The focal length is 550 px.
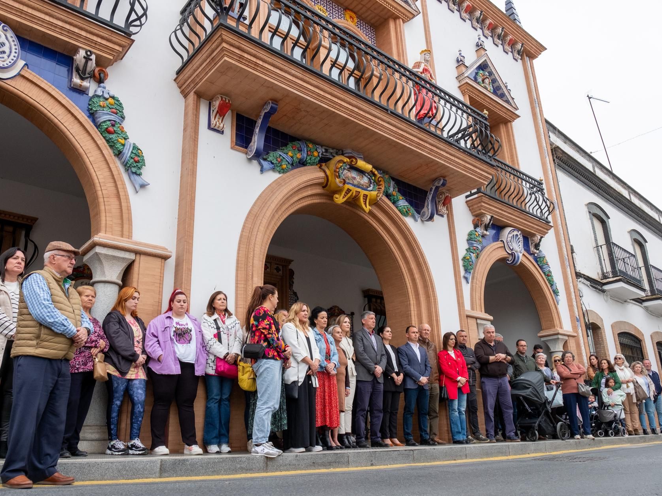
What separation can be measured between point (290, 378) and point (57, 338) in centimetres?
273

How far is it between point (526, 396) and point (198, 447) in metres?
5.96

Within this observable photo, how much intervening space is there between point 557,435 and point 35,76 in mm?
9457

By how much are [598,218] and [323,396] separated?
14423mm

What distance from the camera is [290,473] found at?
4820 millimetres

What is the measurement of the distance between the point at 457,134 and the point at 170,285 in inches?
249

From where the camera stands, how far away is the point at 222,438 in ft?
19.8

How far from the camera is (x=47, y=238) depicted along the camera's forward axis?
29.0 feet

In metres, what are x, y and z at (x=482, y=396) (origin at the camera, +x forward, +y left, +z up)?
(9.28, -2.53, -2.47)

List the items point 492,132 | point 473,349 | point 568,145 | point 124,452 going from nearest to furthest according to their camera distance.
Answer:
point 124,452 < point 473,349 < point 492,132 < point 568,145

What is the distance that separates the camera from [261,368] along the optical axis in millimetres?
5530

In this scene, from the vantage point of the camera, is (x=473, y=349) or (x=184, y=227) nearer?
(x=184, y=227)

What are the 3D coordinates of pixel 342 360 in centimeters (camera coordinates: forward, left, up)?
(725, -15, -147)

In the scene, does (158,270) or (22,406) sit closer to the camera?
(22,406)

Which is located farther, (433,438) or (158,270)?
(433,438)

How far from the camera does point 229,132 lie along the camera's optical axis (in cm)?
765

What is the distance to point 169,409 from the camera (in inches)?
229

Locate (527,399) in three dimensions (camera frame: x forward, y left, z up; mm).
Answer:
(9484, -3329, -2581)

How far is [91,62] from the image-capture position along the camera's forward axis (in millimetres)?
6414

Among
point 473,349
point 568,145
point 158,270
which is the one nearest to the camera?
point 158,270

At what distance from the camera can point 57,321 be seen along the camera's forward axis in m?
3.71

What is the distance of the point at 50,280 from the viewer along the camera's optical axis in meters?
3.91

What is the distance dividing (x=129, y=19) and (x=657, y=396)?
1343cm
